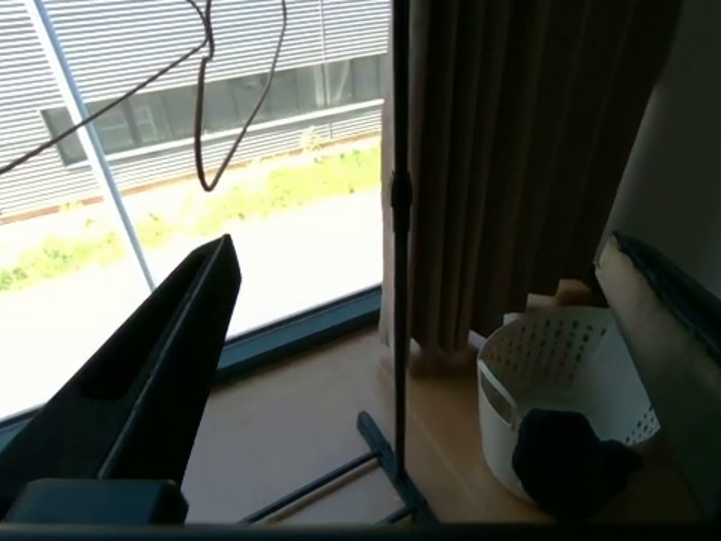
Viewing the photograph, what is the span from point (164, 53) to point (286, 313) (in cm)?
77.8

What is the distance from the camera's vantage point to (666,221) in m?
1.30

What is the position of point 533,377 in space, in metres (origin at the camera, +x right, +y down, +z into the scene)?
(0.448, 0.276, 1.244)

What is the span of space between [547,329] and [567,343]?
0.07 m

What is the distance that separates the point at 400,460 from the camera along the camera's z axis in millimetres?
1090

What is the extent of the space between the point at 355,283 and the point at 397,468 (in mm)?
664

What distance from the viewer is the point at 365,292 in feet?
5.10

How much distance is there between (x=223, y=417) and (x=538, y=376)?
0.82 m

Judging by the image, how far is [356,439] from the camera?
1242 mm

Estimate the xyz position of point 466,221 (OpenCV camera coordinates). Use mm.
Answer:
(255, -119, 1172)

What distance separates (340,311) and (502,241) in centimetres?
53.4

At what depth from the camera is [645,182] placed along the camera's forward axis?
1.31 meters

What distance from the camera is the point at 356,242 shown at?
1530mm

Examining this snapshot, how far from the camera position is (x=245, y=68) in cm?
104.5

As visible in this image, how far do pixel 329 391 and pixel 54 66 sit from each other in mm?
941

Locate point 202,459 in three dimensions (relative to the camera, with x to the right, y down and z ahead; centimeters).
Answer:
(-38.5, 46.0, 121.9)

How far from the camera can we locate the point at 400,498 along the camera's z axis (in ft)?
3.72

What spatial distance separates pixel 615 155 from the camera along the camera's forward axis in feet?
4.16
